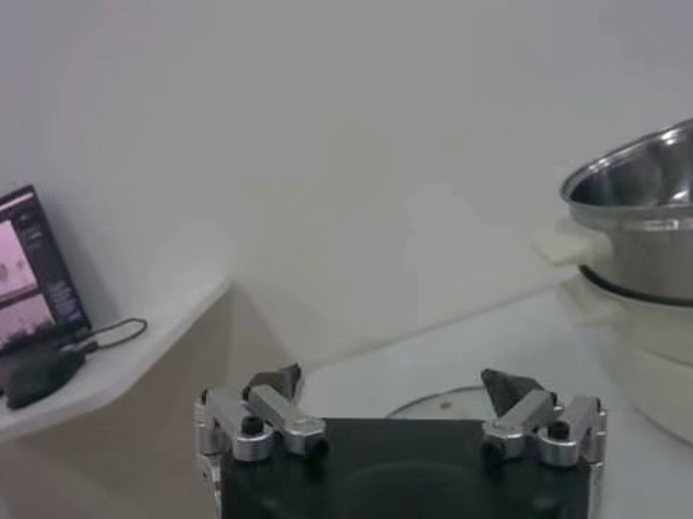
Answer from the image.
the spot at (154,342) z distance from camera (mm) = 580
camera distance the spot at (164,457) minus the spot at (347,195) (mm) = 193
the spot at (497,188)/the spot at (613,319) closer to camera = spot at (613,319)
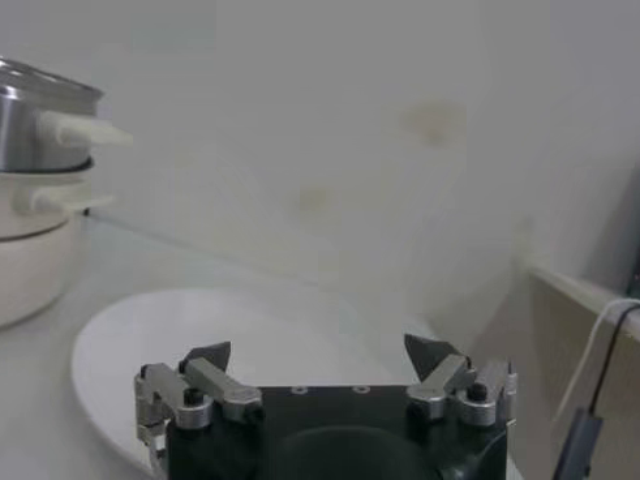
the spot at (618,231) z distance from camera (mm) = 758
camera distance the spot at (107,68) minus the spot at (0,424) (mm) = 390
the spot at (47,162)/the spot at (447,222) closer to camera = spot at (47,162)
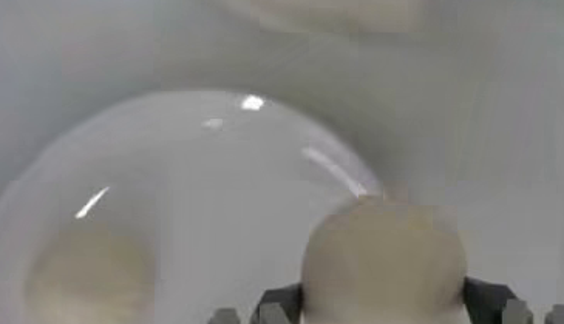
the spot at (183,145) z distance from camera (mm) = 394
